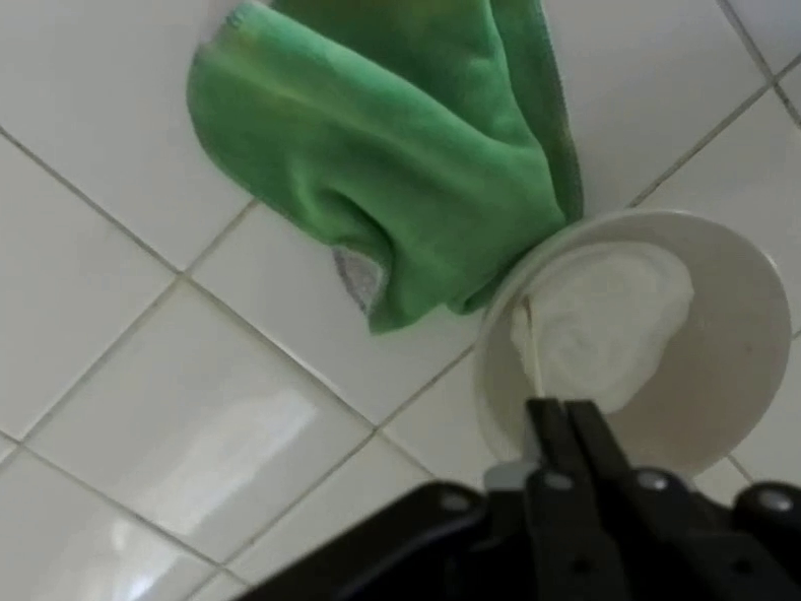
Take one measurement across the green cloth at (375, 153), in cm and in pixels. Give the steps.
Real size ≈ 12.8 cm
Edge pixels: (239, 183), (566, 113)
Size in the image = sqrt((566 - 239)^2 + (183 - 113)^2) = 334 px
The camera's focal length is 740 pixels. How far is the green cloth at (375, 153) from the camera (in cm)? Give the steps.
Depth = focal length * real size / size in the image = 740 * 12.8 / 334 = 28.4 cm
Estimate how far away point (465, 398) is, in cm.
35.2
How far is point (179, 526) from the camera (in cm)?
36.7
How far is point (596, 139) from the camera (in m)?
0.301
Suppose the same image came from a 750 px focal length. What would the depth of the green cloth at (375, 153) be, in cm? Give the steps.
Depth = focal length * real size / size in the image = 750 * 12.8 / 334 = 28.7 cm
